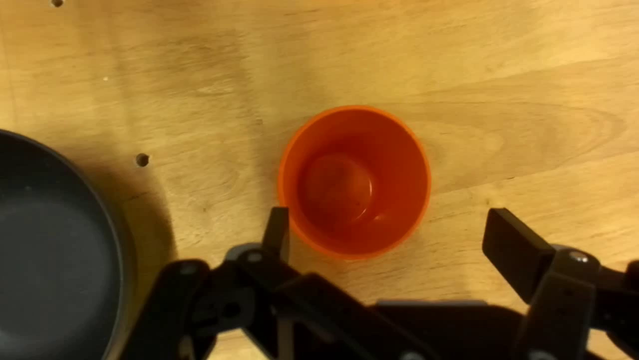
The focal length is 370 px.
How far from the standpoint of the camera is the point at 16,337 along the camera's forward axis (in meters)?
0.245

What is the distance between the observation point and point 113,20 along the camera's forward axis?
0.882ft

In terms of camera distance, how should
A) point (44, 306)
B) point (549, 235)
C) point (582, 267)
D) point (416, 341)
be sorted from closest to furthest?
point (416, 341)
point (582, 267)
point (44, 306)
point (549, 235)

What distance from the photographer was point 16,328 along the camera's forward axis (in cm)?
24.6

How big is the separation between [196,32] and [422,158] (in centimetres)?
19.3

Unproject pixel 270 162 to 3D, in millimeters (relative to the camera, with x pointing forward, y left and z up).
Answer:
(267, 37, 14)

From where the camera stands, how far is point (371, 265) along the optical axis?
26.5 cm

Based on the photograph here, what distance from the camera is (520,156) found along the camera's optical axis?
0.908ft

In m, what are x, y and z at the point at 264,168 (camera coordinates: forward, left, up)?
(0.267, 0.041, 0.010)

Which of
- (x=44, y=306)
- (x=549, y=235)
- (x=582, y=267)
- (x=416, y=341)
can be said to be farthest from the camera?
(x=549, y=235)

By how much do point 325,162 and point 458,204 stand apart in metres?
0.103

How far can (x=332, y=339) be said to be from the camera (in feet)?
0.255

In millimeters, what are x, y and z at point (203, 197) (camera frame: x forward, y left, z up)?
(263, 84, -11)

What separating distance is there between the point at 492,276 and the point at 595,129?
13.9 cm

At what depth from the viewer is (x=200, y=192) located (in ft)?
0.862

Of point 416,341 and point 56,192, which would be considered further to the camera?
point 56,192

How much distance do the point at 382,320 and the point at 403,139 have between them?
13.2cm

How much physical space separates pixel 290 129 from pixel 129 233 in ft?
0.417

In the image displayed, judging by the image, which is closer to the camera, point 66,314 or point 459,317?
point 459,317

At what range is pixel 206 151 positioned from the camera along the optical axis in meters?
0.265

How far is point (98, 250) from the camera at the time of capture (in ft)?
0.830

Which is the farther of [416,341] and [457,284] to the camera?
[457,284]

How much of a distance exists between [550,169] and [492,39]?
0.357 ft
